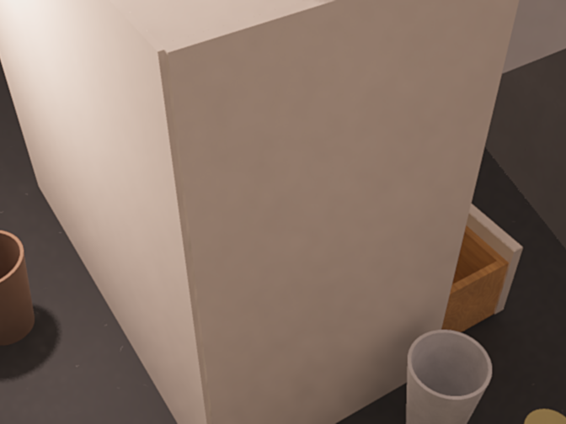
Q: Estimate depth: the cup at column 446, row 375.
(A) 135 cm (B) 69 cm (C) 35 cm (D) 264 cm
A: B
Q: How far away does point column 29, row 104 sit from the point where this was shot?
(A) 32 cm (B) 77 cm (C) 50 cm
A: B
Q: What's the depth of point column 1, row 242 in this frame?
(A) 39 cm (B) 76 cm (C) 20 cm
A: B
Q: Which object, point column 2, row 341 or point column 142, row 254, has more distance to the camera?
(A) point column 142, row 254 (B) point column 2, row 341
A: B
